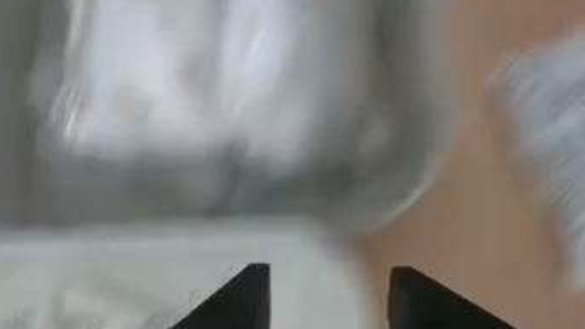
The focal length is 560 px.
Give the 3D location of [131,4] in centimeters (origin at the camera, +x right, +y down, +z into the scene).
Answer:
(-5.6, -5.5, 19.3)

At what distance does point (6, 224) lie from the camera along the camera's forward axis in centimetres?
22.6

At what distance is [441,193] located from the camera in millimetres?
214

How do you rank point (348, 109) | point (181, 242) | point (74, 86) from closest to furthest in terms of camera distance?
point (181, 242), point (348, 109), point (74, 86)

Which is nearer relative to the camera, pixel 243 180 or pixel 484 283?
pixel 243 180

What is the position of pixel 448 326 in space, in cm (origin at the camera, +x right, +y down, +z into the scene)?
(2.2, 2.3, 7.8)

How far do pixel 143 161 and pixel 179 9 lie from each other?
0.174ft

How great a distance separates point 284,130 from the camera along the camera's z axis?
169 millimetres

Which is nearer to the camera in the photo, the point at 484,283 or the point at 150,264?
the point at 150,264

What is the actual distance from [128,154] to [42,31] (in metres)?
0.110

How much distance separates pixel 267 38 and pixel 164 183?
6.5cm

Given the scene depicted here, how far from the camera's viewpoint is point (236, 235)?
148 mm

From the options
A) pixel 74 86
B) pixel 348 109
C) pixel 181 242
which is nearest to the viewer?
pixel 181 242

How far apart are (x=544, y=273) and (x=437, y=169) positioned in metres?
0.053

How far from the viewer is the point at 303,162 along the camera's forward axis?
0.568ft

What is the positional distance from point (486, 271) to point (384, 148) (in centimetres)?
6.2

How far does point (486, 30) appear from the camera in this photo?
220 mm

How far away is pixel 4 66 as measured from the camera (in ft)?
0.826

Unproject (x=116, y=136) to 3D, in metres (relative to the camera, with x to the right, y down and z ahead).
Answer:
(-0.062, -0.009, 0.193)

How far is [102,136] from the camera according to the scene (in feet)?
0.639

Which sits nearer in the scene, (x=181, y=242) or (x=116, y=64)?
(x=181, y=242)

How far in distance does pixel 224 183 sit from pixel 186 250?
3.0 centimetres

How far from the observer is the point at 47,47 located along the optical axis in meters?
0.261
